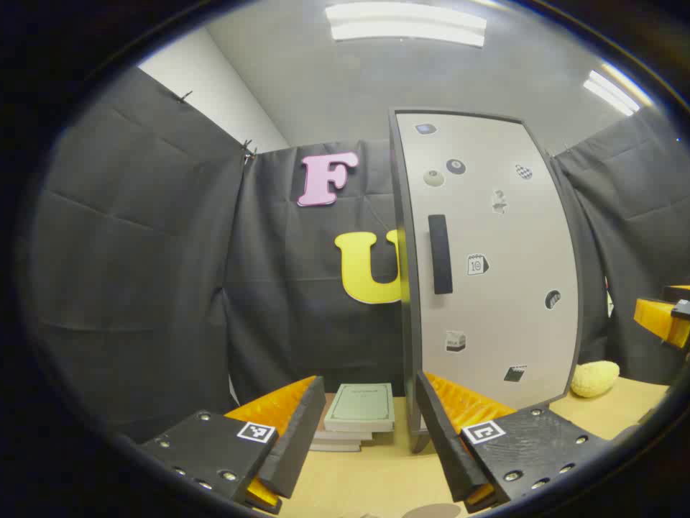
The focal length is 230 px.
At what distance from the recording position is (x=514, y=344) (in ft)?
1.130

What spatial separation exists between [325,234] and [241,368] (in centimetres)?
88.3

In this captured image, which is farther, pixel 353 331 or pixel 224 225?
pixel 224 225

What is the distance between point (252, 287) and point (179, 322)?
412 millimetres

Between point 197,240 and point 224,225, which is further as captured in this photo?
point 224,225

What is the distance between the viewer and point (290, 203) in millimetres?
1127

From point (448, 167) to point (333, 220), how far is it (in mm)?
701

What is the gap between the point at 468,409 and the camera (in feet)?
0.261

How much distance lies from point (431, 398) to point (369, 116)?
9.670 feet

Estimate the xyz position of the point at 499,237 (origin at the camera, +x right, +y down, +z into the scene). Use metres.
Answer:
(0.313, -0.053, 0.392)

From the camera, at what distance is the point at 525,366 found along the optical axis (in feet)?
1.068

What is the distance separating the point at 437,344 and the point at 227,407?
1.083 m

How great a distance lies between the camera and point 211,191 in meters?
0.993

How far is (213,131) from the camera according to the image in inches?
36.67

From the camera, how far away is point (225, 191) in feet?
3.593

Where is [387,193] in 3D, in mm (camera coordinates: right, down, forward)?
(206, -367, 1082)

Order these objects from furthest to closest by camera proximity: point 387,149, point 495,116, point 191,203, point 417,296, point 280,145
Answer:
point 280,145 > point 387,149 > point 191,203 > point 495,116 > point 417,296

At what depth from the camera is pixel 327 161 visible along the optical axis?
1178 mm

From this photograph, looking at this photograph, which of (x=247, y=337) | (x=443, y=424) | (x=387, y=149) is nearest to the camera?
(x=443, y=424)

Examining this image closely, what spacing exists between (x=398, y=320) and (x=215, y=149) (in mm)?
1366

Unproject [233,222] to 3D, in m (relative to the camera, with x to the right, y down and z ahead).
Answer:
(-0.612, -0.222, 1.133)

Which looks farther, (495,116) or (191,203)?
(191,203)

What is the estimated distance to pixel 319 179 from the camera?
1.154 m
